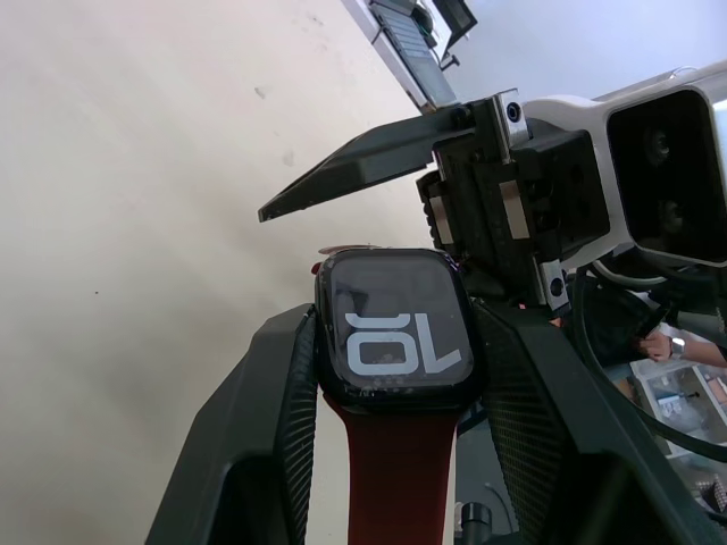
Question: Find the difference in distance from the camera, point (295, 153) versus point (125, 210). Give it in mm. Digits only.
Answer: 109

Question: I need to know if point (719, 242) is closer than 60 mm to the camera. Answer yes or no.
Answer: No.

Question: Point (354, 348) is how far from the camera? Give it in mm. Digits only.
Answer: 87

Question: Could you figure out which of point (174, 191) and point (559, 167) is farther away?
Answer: point (174, 191)

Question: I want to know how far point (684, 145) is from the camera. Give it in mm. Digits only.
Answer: 110

